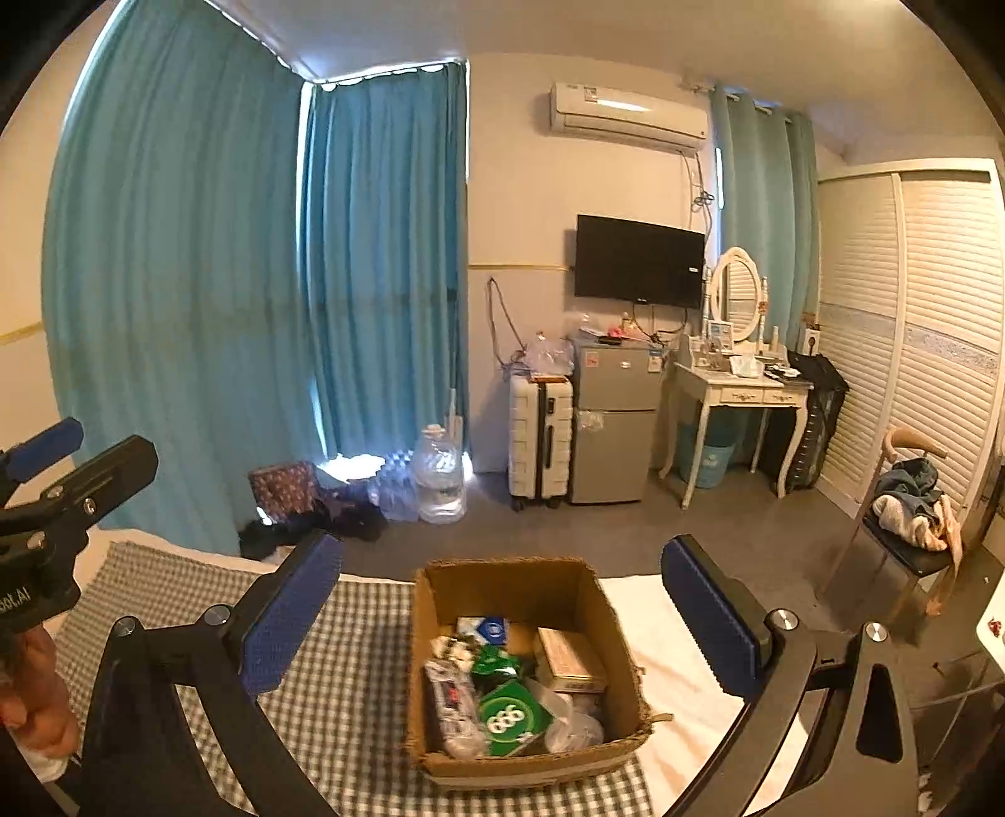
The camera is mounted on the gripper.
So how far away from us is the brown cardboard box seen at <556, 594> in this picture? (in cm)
51.6 cm from the camera.

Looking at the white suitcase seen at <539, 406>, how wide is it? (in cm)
About 28.4 cm across.

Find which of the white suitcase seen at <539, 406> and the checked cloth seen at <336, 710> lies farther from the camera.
It would be the white suitcase.

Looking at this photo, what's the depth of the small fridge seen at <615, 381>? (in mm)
1703 mm, roughly.

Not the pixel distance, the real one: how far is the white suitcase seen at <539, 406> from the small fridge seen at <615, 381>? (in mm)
I get 370 mm.

